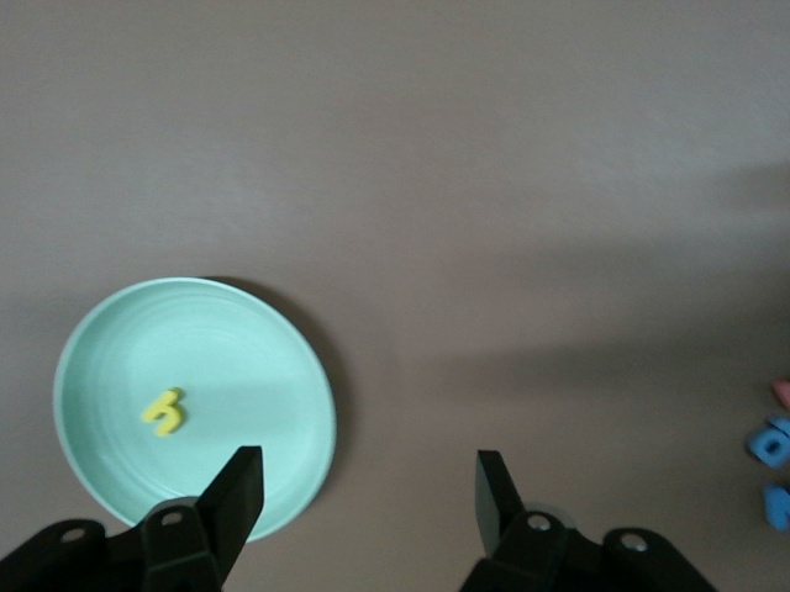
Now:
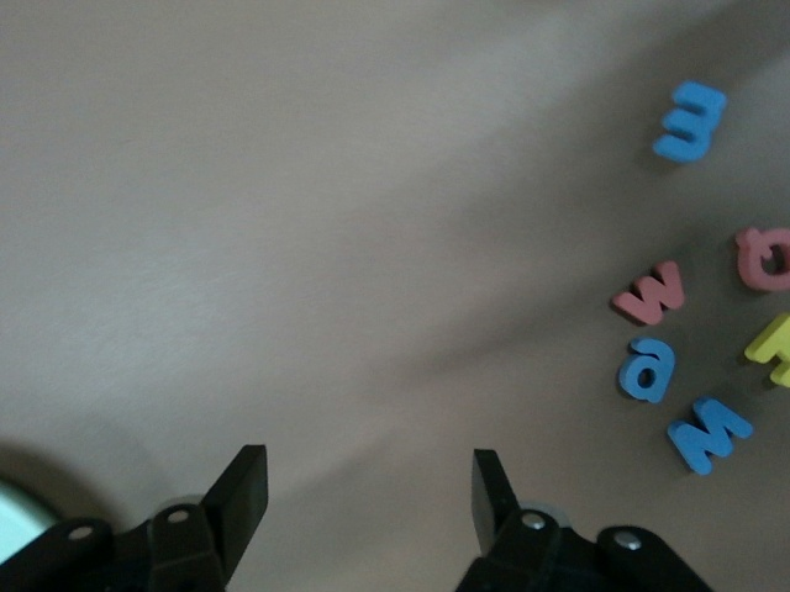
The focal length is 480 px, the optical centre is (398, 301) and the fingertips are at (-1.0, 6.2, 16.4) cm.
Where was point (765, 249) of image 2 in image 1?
out of view
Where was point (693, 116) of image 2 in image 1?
out of view
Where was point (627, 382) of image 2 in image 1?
[756, 444]
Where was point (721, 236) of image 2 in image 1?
out of view
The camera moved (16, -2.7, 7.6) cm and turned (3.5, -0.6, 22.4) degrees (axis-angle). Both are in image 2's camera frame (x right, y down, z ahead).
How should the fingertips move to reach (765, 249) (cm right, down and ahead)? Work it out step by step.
Same point in image 1: out of view, so can't triangulate
Estimated depth ≈ 24.9 cm
Right of the camera ≈ 19.3 cm
Down from the camera ≈ -2.7 cm
From the fingertips = (right, down, depth) - fingertips = (19.3, -2.7, 24.9) - (-1.0, 6.2, 16.4) = (20.3, -8.9, 8.5) cm
Is that point where the fingertips would close? no
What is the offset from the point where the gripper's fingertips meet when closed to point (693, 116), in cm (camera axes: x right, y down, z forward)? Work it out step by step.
Same point in image 1: out of view, so can't triangulate
Estimated depth ≈ 24.2 cm
Right of the camera = (x - centre x) * depth / focal length = (693 - 398) * 24.2 / 480 = 14.9 cm
Down from the camera = (y - centre y) * depth / focal length = (116 - 301) * 24.2 / 480 = -9.3 cm
From the fingertips = (right, down, depth) - fingertips = (14.9, -9.3, 24.2) - (-1.0, 6.2, 16.4) = (15.9, -15.5, 7.8) cm
Is that point where the fingertips would close? no
